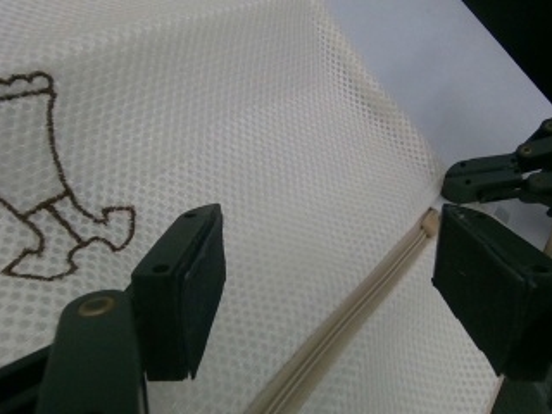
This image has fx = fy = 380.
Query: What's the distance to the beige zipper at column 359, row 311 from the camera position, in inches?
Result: 7 inches.
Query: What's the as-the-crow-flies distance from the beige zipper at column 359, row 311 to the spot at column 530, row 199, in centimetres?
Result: 12 centimetres.
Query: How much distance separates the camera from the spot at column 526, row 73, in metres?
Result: 0.36 metres.
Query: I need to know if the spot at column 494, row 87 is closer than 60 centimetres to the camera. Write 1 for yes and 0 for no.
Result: 1
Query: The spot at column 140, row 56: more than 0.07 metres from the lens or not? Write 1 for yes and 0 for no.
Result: 1
